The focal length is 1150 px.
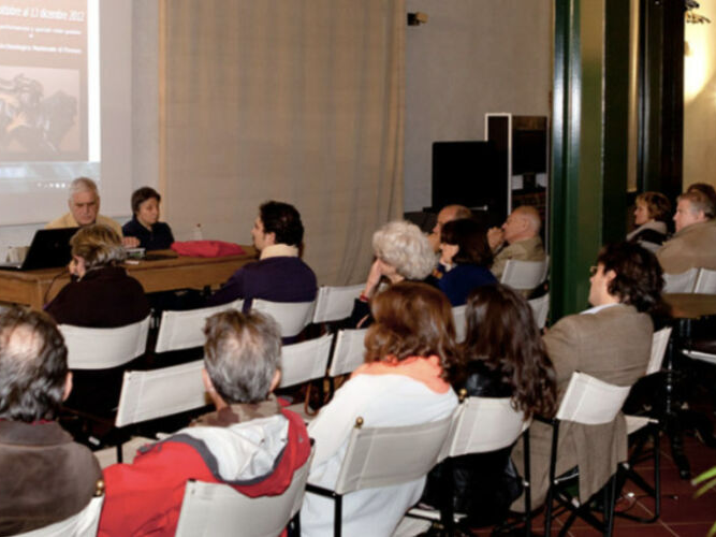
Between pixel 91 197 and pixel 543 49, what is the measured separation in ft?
24.3

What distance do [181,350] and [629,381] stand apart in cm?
220

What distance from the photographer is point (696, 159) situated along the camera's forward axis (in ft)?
47.0

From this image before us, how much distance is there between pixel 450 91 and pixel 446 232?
654cm

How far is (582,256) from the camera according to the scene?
5120 millimetres

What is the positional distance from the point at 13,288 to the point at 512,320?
3221 mm

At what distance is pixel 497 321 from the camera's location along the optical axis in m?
3.57

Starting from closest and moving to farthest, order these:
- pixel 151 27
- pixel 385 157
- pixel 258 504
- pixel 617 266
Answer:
pixel 258 504, pixel 617 266, pixel 151 27, pixel 385 157

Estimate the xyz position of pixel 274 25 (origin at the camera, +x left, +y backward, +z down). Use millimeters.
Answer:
(701, -9663, -2039)

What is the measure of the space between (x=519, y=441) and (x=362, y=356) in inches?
33.2

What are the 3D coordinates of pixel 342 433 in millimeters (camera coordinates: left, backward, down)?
(42, -3232, 463)

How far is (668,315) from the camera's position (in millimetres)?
5412

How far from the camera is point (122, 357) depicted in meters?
4.63

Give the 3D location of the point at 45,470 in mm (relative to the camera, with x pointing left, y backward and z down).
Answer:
(608, -2261, 394)

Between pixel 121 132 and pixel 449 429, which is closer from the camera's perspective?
pixel 449 429

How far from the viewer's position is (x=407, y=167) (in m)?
11.5

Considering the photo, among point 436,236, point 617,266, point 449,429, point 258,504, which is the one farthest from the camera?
point 436,236

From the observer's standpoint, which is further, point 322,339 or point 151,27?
point 151,27

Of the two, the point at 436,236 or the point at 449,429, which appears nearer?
the point at 449,429

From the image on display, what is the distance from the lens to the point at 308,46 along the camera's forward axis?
1005 centimetres

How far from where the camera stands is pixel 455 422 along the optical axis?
3392mm

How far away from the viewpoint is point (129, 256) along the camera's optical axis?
660 centimetres

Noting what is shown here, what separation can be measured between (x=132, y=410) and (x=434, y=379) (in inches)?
37.6
